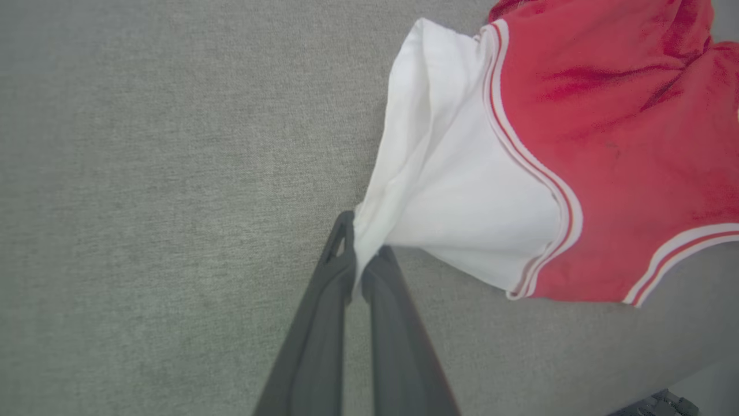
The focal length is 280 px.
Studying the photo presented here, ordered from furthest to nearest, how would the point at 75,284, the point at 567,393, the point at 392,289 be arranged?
the point at 567,393, the point at 75,284, the point at 392,289

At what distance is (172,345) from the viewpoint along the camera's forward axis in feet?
0.44

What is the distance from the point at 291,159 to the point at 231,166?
0.109ft

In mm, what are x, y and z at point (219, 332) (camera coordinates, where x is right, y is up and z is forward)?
(-73, -66, 138)

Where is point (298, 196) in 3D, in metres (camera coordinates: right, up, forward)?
(-0.039, 0.002, 0.159)

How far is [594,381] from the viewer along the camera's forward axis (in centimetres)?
16.6

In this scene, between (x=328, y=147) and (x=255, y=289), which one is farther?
(x=328, y=147)

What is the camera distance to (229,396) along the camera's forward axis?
133mm

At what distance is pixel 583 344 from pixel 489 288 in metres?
0.07

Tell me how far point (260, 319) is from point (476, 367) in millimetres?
120

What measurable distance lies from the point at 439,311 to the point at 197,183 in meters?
0.15

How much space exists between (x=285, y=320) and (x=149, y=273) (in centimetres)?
7.2

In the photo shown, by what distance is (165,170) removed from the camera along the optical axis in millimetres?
152

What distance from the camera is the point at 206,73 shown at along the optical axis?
17.3cm

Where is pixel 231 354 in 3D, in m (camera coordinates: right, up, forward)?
(-0.067, -0.076, 0.137)

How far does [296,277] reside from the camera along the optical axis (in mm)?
149

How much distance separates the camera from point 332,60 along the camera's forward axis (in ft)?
0.62

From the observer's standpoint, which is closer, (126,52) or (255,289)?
(255,289)

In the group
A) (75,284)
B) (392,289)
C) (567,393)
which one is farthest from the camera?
(567,393)

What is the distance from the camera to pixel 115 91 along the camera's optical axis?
0.532 ft

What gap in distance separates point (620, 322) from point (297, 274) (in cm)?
20.7

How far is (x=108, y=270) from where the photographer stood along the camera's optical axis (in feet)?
0.45

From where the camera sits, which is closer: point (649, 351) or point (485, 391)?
point (485, 391)
